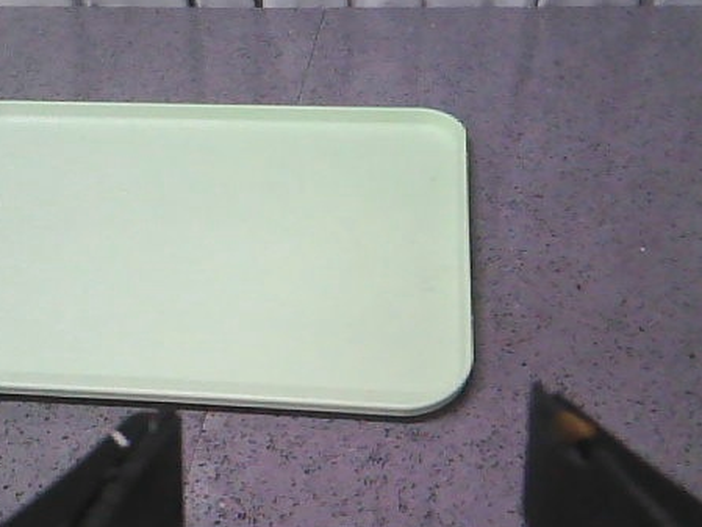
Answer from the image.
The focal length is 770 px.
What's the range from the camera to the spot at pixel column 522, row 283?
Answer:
approximately 0.434 metres
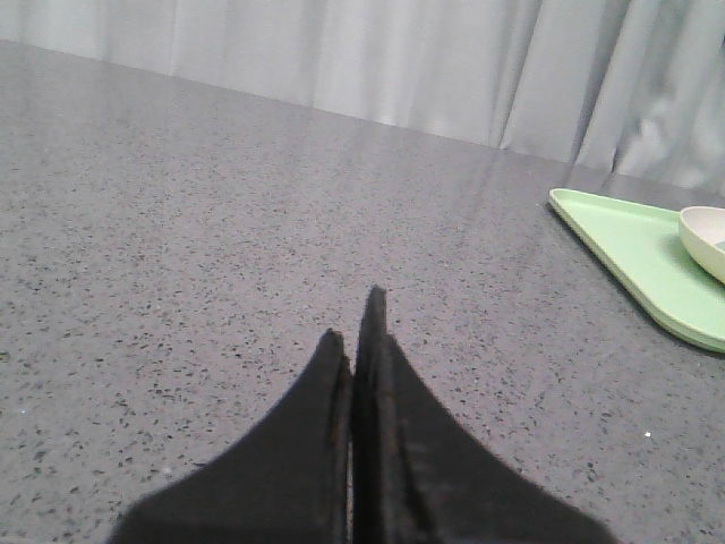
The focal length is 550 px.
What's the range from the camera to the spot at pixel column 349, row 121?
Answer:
approximately 0.708 metres
